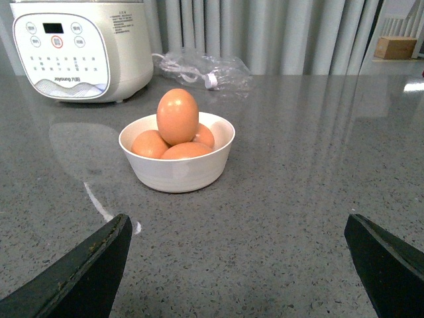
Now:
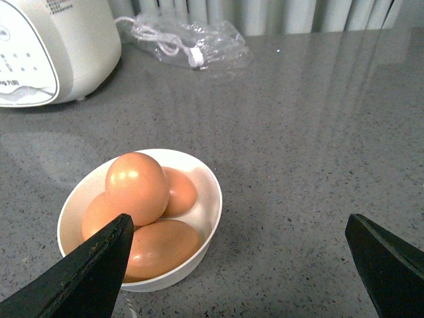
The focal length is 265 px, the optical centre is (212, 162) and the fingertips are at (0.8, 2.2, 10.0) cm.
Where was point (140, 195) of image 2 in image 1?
[181, 117]
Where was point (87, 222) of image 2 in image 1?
[137, 145]
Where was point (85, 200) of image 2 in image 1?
[134, 135]
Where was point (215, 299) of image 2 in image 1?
[227, 200]
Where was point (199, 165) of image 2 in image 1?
[218, 120]
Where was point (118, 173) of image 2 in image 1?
[169, 100]
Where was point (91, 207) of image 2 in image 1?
[140, 136]
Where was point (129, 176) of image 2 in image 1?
[176, 103]
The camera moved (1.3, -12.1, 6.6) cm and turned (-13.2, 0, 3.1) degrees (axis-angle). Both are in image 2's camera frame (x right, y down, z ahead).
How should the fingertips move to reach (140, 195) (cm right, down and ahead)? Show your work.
Same point in image 1: (181, 117)
Lens distortion: small
With the camera's turn undone = (181, 117) rotated by (13.2, 0, -3.1) degrees = (175, 52)
Shift in y = 52 - 195 = -143 px
Pixels from centre = 52 - 162 = -110 px
Depth = (focal length * move down - pixels from centre * move ahead) / shift = (265 * (-12.1) - (-110) * 6.6) / (-143) = (-3206.5 - (-726)) / (-143) = -2480.5 / (-143) = 17.3 cm
Right of the camera = (x - centre x) * depth / focal length = (140 - 212) * 17.3 / 265 = -4.7 cm
Down from the camera = (y - centre y) * depth / focal length = (195 - 162) * 17.3 / 265 = 2.2 cm
From the fingertips = (right, down, depth) - fingertips = (-4.7, 2.2, 17.3) - (0.8, 2.2, 10.0) = (-5.5, 0.0, 7.3) cm
Is that point where the fingertips would close? no
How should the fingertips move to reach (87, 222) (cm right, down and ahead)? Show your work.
Same point in image 1: (137, 145)
Lens distortion: small
With the camera's turn undone = (137, 145) rotated by (13.2, 0, -3.1) degrees = (131, 86)
Shift in y = 86 - 222 = -136 px
Pixels from centre = 86 - 162 = -76 px
Depth = (focal length * move down - pixels from centre * move ahead) / shift = (265 * (-12.1) - (-76) * 6.6) / (-136) = (-3206.5 - (-501.6)) / (-136) = -2704.9 / (-136) = 19.9 cm
Right of the camera = (x - centre x) * depth / focal length = (87 - 212) * 19.9 / 265 = -9.4 cm
Down from the camera = (y - centre y) * depth / focal length = (222 - 162) * 19.9 / 265 = 4.5 cm
From the fingertips = (right, down, depth) - fingertips = (-9.4, 4.5, 19.9) - (0.8, 2.2, 10.0) = (-10.2, 2.3, 9.9) cm
Is that point where the fingertips would close? no
